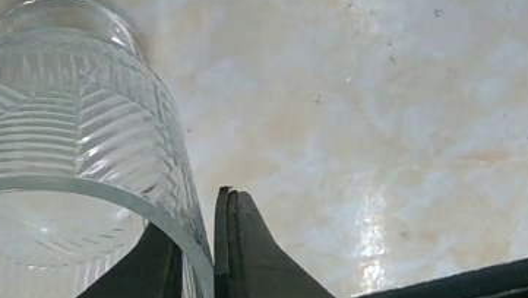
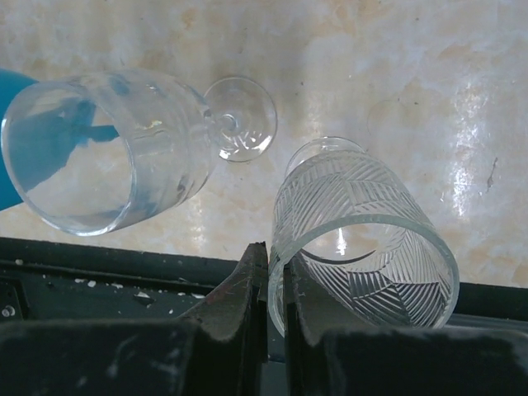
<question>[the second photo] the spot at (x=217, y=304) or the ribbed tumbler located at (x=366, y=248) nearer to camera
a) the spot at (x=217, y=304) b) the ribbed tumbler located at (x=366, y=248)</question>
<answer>a) the spot at (x=217, y=304)</answer>
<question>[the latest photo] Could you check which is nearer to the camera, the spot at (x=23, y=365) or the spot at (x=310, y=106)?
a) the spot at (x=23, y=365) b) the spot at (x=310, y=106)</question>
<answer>a) the spot at (x=23, y=365)</answer>
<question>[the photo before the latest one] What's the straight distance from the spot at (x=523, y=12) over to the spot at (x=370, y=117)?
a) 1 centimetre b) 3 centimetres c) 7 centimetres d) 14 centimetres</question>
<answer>c) 7 centimetres</answer>
